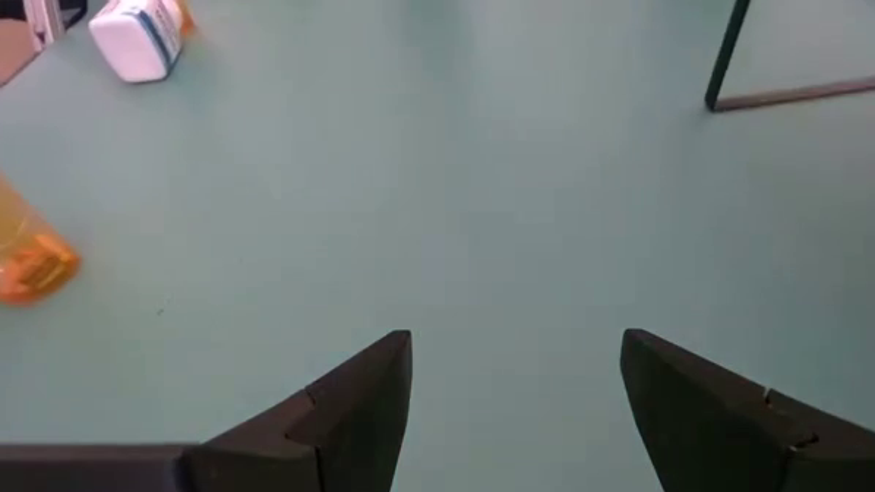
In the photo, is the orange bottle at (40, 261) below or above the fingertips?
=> above
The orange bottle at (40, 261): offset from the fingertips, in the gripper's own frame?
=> 22.4 cm left, then 2.4 cm down, then 12.1 cm forward
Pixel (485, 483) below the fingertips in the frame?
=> yes
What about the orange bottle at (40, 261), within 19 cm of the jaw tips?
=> no
